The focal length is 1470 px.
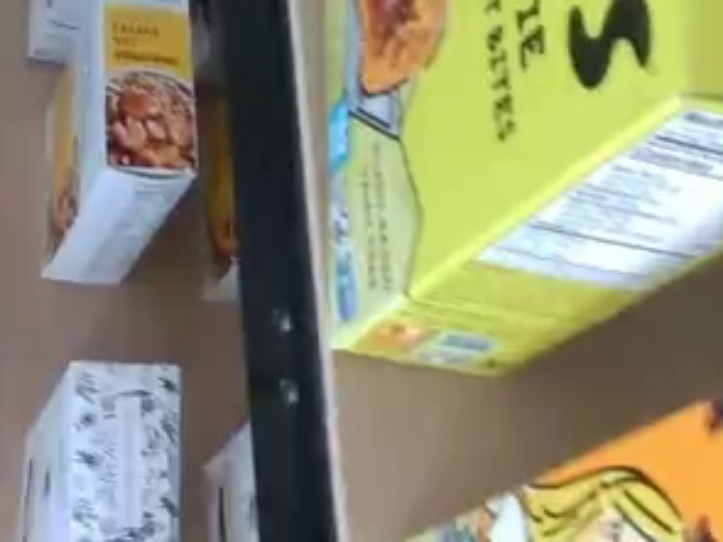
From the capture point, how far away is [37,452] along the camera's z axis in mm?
935

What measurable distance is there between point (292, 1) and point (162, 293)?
2.190 ft

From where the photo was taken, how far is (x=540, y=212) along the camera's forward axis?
0.977ft

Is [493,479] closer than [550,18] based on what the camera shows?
No

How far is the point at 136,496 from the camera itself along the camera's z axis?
822 mm

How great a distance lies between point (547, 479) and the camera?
0.969 feet

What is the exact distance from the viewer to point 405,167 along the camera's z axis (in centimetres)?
34.7

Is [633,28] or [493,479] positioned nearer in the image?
[633,28]

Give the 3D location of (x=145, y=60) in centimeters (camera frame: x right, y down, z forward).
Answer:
(-13.3, -13.0, 90.2)

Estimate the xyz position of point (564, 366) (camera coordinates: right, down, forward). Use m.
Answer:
(0.055, 0.026, 0.408)

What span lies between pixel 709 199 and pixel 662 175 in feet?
0.050

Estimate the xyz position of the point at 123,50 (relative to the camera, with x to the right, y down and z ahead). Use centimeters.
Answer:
(-14.6, -13.6, 90.0)

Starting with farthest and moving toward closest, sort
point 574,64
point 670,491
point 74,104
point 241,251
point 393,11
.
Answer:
1. point 74,104
2. point 241,251
3. point 393,11
4. point 574,64
5. point 670,491

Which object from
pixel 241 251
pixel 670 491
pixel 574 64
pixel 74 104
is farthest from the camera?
pixel 74 104

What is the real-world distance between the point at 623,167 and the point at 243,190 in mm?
191

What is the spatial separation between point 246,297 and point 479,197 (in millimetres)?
141

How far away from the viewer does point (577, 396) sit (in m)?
0.406

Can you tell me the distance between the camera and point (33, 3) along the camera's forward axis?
1.102 meters

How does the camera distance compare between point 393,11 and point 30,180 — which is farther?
point 30,180

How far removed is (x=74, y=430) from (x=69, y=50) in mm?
364

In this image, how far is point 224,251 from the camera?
1037mm

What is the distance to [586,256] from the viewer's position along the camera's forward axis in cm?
31.8

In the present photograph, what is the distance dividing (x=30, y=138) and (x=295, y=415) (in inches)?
28.72
